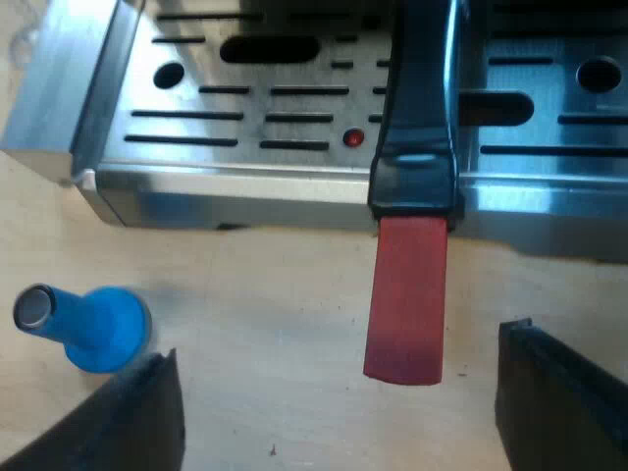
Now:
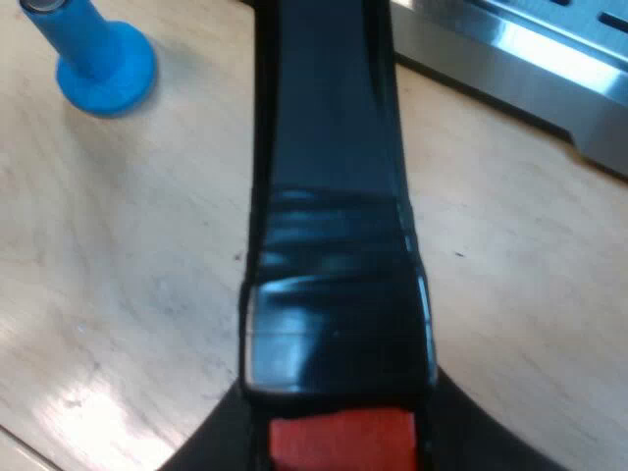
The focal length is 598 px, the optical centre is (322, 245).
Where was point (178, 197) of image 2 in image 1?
[202, 419]
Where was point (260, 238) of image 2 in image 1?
on the gripper
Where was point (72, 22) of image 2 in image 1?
[65, 322]
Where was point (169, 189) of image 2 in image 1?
[192, 415]
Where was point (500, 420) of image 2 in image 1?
out of view
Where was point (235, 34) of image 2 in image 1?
[201, 257]
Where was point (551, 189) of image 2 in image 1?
[513, 290]
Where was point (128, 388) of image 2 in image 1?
out of view
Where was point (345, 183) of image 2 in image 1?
moved
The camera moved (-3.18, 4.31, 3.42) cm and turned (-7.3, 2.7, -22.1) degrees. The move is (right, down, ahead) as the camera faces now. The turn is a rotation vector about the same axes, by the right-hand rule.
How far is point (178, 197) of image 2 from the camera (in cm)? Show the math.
Same point in image 1: (202, 419)
Lens distortion: small
Without the rotation = (202, 419) rotated by (7.3, -2.7, 22.1) degrees = (134, 280)
Shift in y = 280 - 197 = 83 px
Pixels from centre = 280 - 245 = 35 px
Depth = (focal length × move down - pixels from centre × move ahead) / shift = (598 × 4.31 - 35 × 3.42) / 83 = (2577.38 - 119.7) / 83 = 2457.68 / 83 = 29.6 cm
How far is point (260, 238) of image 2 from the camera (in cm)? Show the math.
Same point in image 1: it moves with the camera, so can't triangulate
Depth ≈ 8.1 cm
